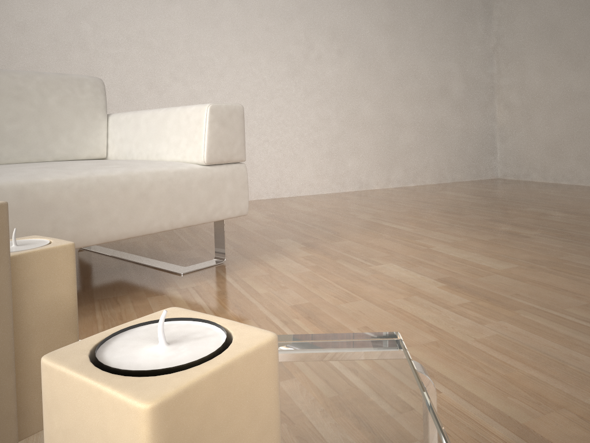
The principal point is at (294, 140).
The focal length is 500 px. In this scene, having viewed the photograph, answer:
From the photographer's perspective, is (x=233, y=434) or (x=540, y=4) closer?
(x=233, y=434)

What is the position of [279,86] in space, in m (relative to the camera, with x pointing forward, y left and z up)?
(3.71, 0.11, 0.40)

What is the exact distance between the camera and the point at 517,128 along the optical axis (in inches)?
172

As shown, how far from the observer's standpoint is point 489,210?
111 inches

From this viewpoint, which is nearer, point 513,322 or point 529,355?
point 529,355

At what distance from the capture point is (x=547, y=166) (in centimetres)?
409

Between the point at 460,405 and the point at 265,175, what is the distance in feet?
9.42

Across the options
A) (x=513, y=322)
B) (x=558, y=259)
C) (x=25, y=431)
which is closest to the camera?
(x=25, y=431)

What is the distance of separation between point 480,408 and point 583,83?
3.58 meters

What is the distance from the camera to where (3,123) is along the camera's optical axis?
5.73 ft

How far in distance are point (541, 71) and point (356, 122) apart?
1.59 meters

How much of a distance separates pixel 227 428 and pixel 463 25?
4.62m

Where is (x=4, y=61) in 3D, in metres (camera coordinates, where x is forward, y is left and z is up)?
(3.01, 1.73, 0.47)

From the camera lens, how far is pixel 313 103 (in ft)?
12.5

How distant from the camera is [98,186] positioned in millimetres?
1352

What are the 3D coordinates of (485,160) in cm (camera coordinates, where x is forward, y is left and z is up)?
(451, -170, -17)

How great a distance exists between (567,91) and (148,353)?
14.2ft

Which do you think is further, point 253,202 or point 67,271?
point 253,202

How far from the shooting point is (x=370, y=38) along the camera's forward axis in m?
4.03

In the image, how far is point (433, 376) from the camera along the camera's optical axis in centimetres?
95

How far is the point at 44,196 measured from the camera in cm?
124

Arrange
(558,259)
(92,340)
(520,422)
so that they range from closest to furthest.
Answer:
(92,340) → (520,422) → (558,259)

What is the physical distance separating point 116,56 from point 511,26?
3.26 metres
